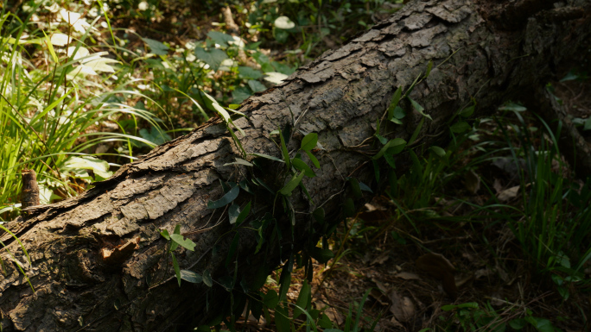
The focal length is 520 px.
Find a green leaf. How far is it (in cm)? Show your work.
Pixel: (88, 166)
Edges: (64, 162), (112, 172)
Apparent size = sqrt((112 - 64)^2 + (172 - 162)^2) = 49 px
Actual size: about 10.0 cm
Depth = focal length * actual size / apparent size = 520 * 10.0 / 49 = 106.1 cm
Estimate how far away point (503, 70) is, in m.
1.123
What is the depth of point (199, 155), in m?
0.820
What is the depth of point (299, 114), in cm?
89.5
